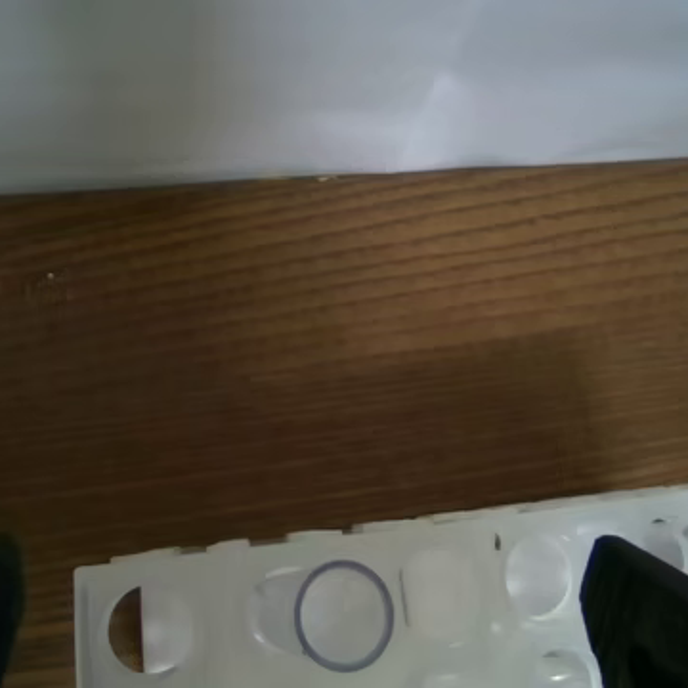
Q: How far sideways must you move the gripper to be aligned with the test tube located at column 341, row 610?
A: 7 millimetres to the right
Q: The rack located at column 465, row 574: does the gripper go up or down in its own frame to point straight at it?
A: Down
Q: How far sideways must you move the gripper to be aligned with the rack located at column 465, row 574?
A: 35 millimetres to the right
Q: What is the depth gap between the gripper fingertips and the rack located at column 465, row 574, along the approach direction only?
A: Approx. 31 millimetres
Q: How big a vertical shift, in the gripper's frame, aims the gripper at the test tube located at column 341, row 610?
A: 35 millimetres down
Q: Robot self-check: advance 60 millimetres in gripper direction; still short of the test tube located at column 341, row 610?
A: No
